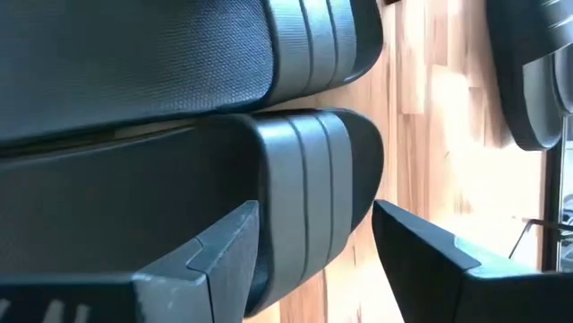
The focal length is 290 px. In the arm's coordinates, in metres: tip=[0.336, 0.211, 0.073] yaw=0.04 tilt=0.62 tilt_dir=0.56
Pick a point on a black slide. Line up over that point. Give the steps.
Black slide: at (112, 63)
Where the gripper would land: (279, 198)
Error right in the image ≈ -0.065 m
Error up in the image ≈ 0.059 m
Image right, in the arm's axes = (cos(yaw), sin(yaw)) = (cos(0.04), sin(0.04)) = (0.999, 0.040)
Image up, in the arm's axes = (-sin(yaw), cos(yaw)) = (-0.040, 0.999)
Move = error right × image right + error up × image up = -0.065 × (0.999, 0.040) + 0.059 × (-0.040, 0.999) = (-0.067, 0.056) m
Target = tip + move = (0.336, 0.211) + (-0.067, 0.056) = (0.269, 0.267) m
Distance to move = √((-0.067)² + 0.056²) = 0.087 m
Already lined up (within 0.02 m)? 0.087 ≥ 0.02, so no
